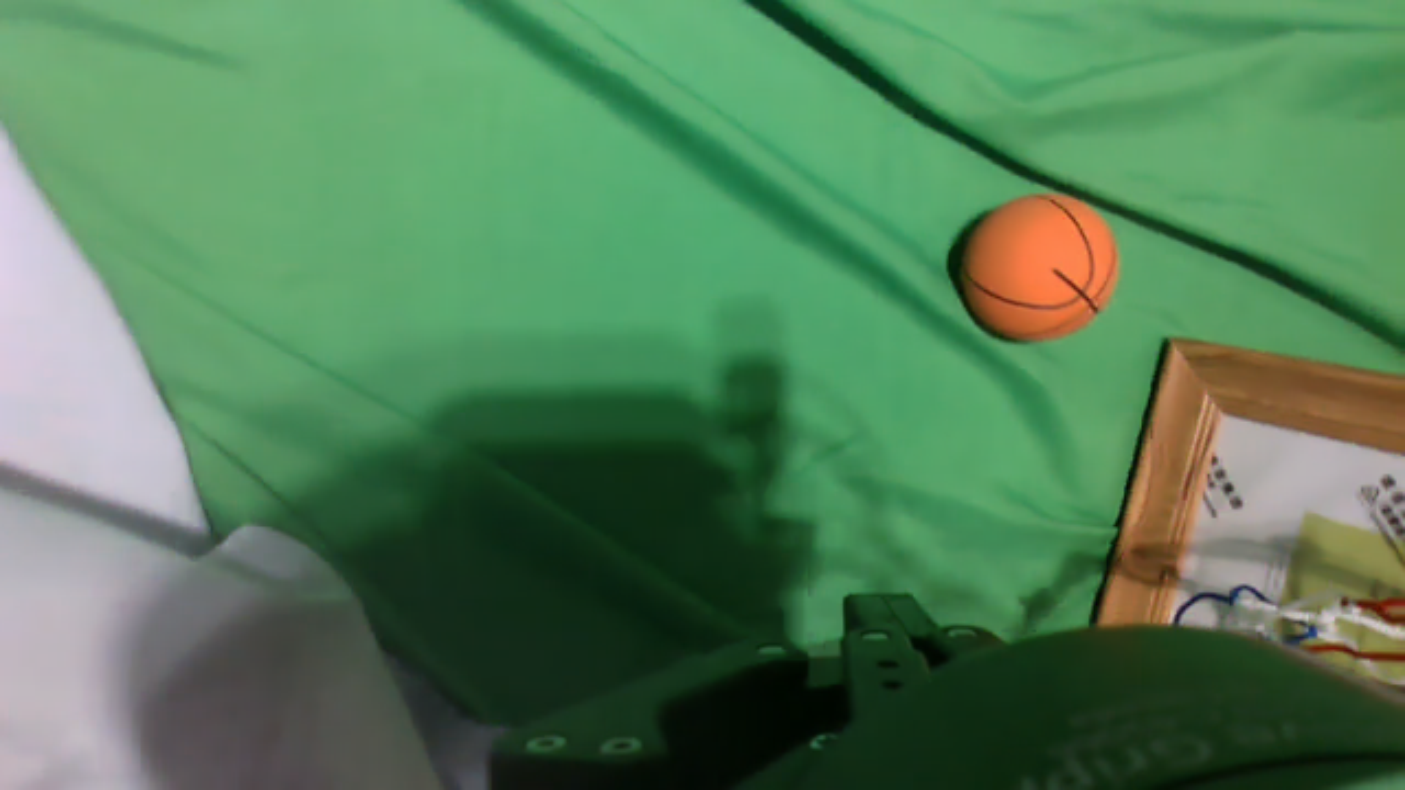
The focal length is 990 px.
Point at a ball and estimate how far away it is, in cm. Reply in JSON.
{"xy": [1041, 249], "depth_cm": 38.6}
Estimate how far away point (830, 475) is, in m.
0.431
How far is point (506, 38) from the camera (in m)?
0.373
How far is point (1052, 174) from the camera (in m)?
0.424
